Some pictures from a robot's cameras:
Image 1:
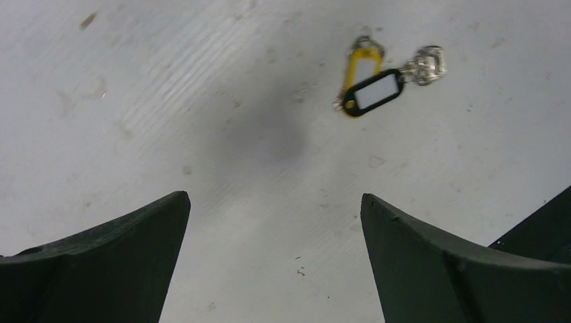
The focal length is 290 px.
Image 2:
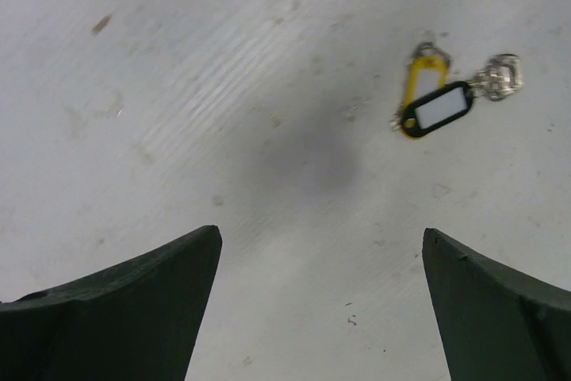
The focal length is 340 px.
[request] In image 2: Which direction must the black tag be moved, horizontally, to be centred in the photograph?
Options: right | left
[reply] left
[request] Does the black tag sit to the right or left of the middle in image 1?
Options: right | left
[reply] right
